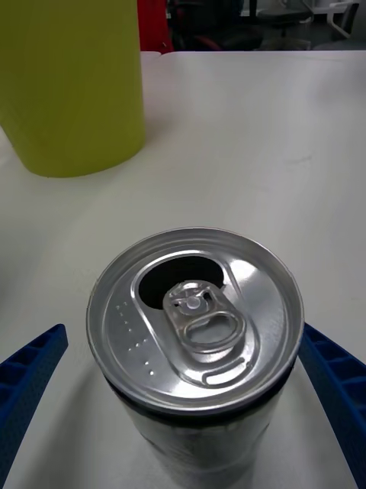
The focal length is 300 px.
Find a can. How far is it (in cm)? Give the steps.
Location: (201, 347)
Endpoints: (123, 402), (299, 292)
Apparent span = √((299 - 123)² + (402 - 292)²) = 208 px
Physical span ≈ 4.9 cm
Distance from the camera = focal length · physical span / apparent span = 300 · 4.9 / 208 = 7.1 cm
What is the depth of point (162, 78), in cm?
56.6
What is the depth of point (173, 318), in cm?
7.3
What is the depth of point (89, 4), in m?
0.232
